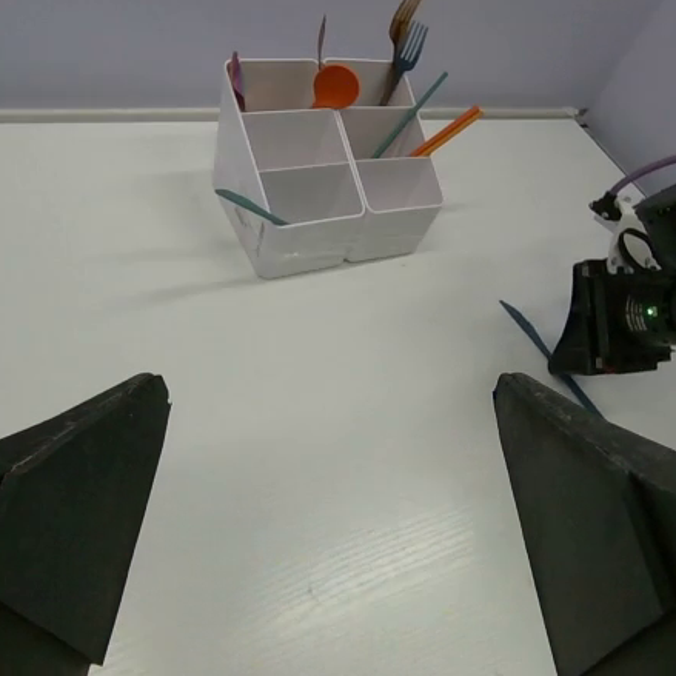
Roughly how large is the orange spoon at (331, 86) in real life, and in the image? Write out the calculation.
Actual size ≈ 4.3 cm
Edges: (313, 86), (359, 86)
Size in the image = 359 − 313 = 46 px
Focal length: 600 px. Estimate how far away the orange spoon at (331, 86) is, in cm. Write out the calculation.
Depth = focal length × actual size / size in the image = 600 × 4.3 / 46 = 56.1 cm
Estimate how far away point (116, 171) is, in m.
0.591
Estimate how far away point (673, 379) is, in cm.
63.8
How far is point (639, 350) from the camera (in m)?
0.504
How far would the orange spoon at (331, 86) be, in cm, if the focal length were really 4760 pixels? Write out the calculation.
Depth = focal length × actual size / size in the image = 4760 × 4.3 / 46 = 445.0 cm
